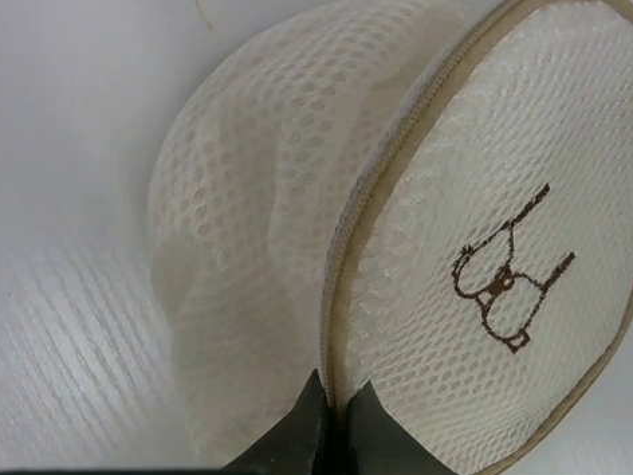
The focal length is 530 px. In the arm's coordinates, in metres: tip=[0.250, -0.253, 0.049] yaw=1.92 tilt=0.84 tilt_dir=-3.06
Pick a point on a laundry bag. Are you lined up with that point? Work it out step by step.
Laundry bag: pixel (405, 193)
Where the gripper would land if lowered vertically: (305, 356)
Offset right in the image ≈ 0.004 m
Offset up in the image ≈ 0.046 m
Image right, in the arm's axes = (cos(yaw), sin(yaw)) = (cos(1.92), sin(1.92)) = (-0.342, 0.940)
Image up, in the arm's axes = (-sin(yaw), cos(yaw)) = (-0.940, -0.342)
Move = offset right × image right + offset up × image up = 0.004 × (-0.342, 0.940) + 0.046 × (-0.940, -0.342) = (-0.045, -0.012) m
Goal = tip + move = (0.250, -0.253) + (-0.045, -0.012) = (0.205, -0.265) m
Distance to move = √((-0.045)² + (-0.012)²) = 0.047 m
Lined up (within 0.02 m)? 0.047 ≥ 0.02, so no
